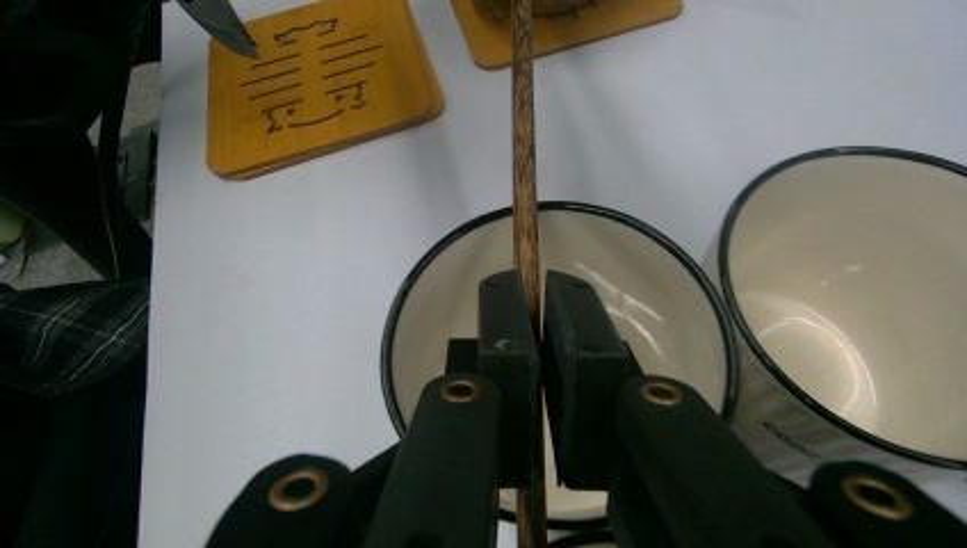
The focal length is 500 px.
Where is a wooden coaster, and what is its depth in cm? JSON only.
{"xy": [320, 87], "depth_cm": 31.6}
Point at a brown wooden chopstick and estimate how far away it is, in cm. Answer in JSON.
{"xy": [525, 160], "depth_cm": 11.7}
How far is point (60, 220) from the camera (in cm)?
43.4
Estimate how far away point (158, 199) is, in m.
0.298
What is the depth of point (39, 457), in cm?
26.1
